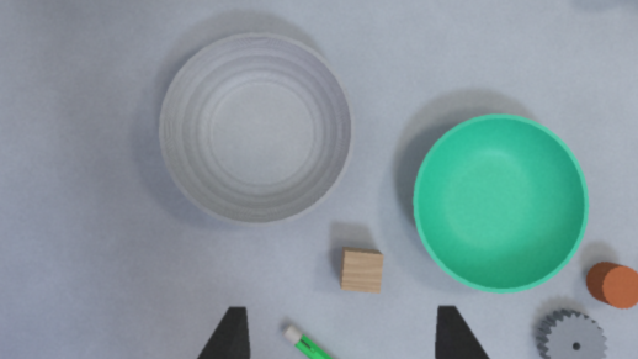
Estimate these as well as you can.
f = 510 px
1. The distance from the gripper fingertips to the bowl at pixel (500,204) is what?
Approx. 25.0 centimeters.
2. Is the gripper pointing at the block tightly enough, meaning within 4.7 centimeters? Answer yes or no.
No.
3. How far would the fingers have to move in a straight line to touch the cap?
Approx. 28.1 centimeters.
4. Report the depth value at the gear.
Approx. 35.0 centimeters.
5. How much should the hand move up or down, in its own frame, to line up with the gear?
Down: 14.9 centimeters.
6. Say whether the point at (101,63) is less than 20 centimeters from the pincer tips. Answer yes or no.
No.
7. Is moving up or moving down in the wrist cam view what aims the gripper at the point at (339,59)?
Up.
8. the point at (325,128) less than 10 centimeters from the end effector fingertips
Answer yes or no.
No.
